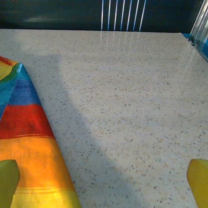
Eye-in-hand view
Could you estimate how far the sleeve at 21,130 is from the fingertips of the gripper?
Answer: 151 mm from the fingertips.
